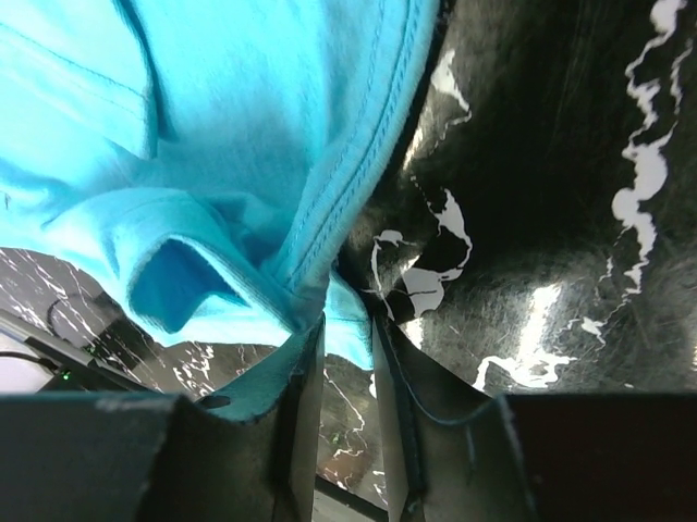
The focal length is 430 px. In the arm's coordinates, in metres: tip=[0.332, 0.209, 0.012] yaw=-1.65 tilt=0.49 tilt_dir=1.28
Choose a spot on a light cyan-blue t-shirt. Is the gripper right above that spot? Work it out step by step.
Light cyan-blue t-shirt: pixel (197, 146)
Where the gripper would land: (347, 321)
Offset right in the picture ≈ -0.051 m
Offset up in the picture ≈ 0.055 m
Picture right, in the arm's axes = (cos(yaw), sin(yaw)) = (cos(-1.65), sin(-1.65)) = (-0.079, -0.997)
Picture up, in the arm's axes = (-sin(yaw), cos(yaw)) = (0.997, -0.079)
Move = offset right × picture right + offset up × picture up = -0.051 × (-0.079, -0.997) + 0.055 × (0.997, -0.079) = (0.059, 0.047) m
Goal = tip + move = (0.332, 0.209) + (0.059, 0.047) = (0.391, 0.256) m
Distance to move = √(0.059² + 0.047²) = 0.075 m
Lined up (within 0.02 m)? 0.075 ≥ 0.02, so no
